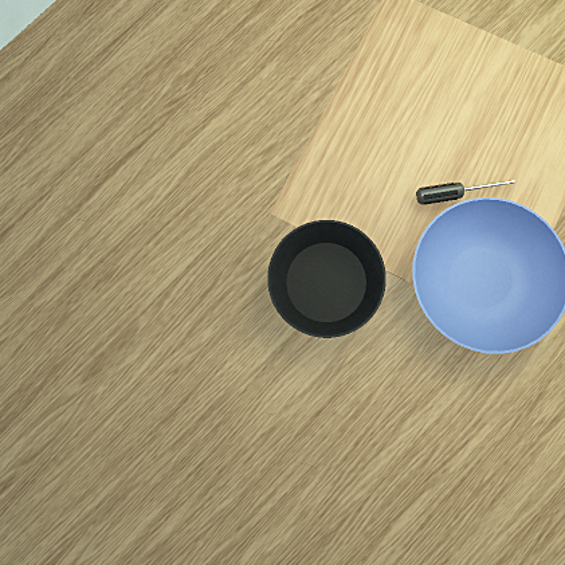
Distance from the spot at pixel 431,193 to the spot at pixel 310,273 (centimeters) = 19 cm
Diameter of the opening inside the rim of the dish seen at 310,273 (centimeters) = 14 cm
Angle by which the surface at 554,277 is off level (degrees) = 54 degrees
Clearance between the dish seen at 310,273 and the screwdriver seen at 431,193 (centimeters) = 9 cm
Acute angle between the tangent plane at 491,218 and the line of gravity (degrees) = 46 degrees
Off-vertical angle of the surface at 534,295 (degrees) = 53 degrees
